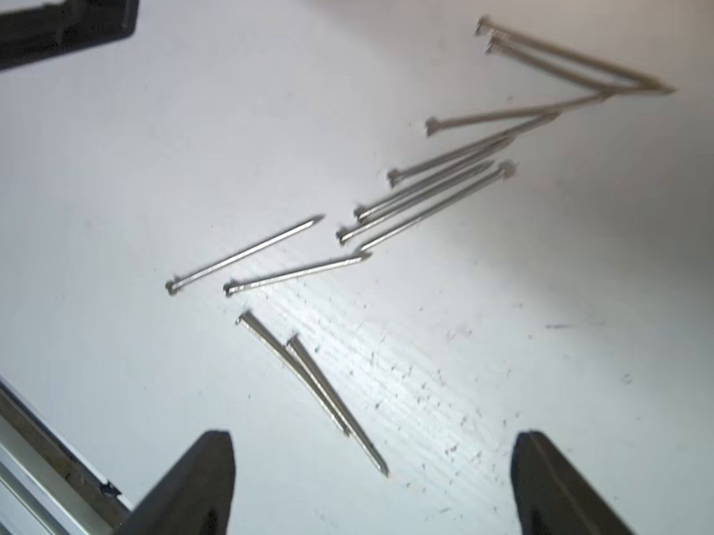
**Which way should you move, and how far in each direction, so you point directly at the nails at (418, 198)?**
Right: 0.020 meters, up: 0.007 meters.

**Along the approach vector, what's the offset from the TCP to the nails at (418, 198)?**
0.109 meters.

